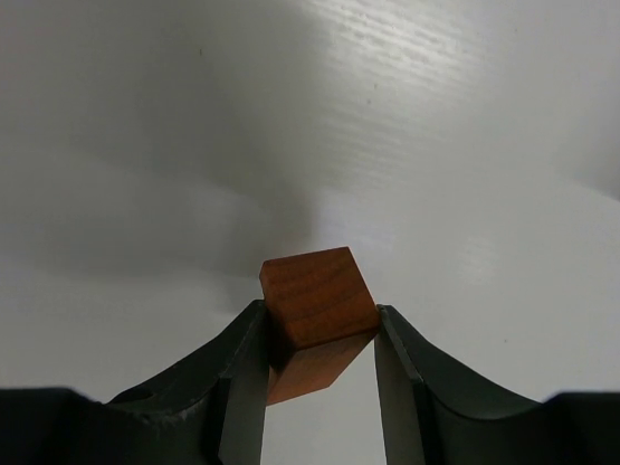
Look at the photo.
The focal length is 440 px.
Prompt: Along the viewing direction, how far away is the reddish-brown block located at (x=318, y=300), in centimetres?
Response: 12.8 cm

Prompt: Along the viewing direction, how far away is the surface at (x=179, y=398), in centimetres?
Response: 6.8 cm

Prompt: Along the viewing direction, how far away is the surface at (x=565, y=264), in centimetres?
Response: 21.2 cm

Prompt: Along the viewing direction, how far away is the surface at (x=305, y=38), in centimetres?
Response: 14.6 cm

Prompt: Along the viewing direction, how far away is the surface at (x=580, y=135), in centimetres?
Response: 17.6 cm

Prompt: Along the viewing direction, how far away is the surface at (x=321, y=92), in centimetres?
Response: 15.6 cm

